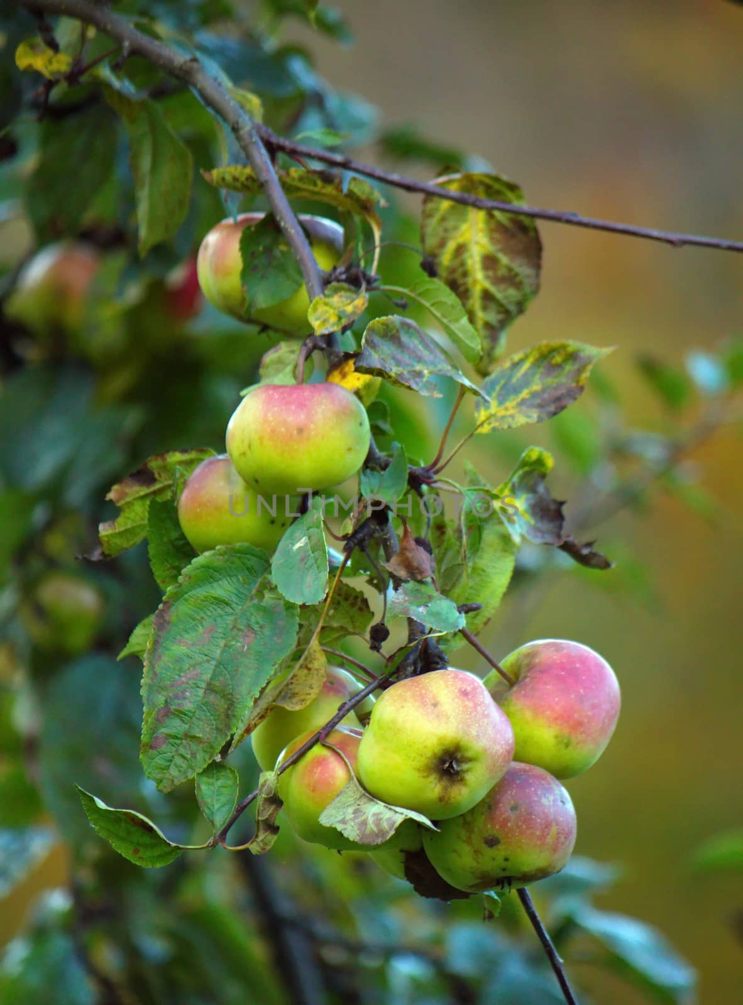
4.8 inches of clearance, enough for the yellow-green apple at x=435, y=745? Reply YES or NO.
YES.
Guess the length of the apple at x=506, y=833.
6 centimetres.
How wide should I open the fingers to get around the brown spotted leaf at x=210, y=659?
5 centimetres.
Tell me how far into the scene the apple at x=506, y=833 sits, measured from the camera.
56 centimetres.
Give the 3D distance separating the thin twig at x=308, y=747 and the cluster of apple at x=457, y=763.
6 centimetres.
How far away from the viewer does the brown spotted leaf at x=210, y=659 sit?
57 centimetres.
